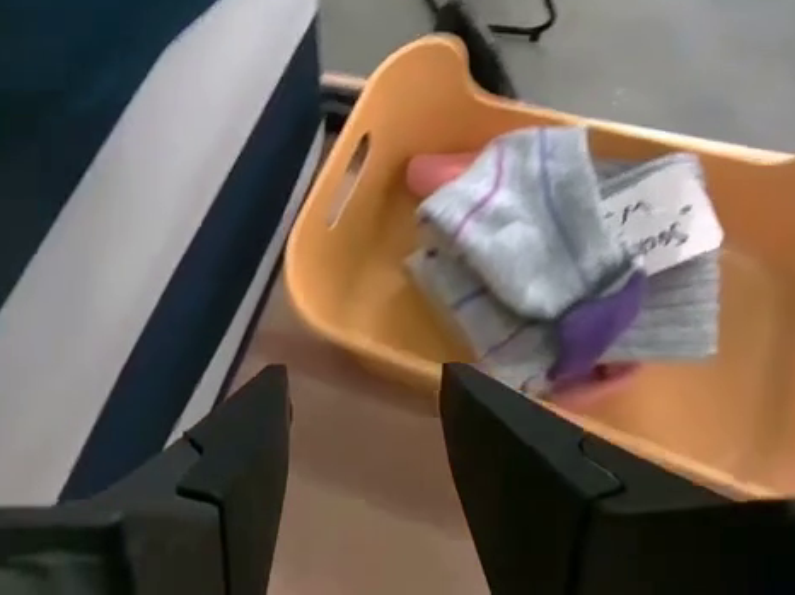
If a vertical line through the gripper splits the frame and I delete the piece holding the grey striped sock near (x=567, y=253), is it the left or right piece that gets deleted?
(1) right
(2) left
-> (1) right
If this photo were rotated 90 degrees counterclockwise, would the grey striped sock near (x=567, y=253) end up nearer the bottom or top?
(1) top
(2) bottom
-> (1) top
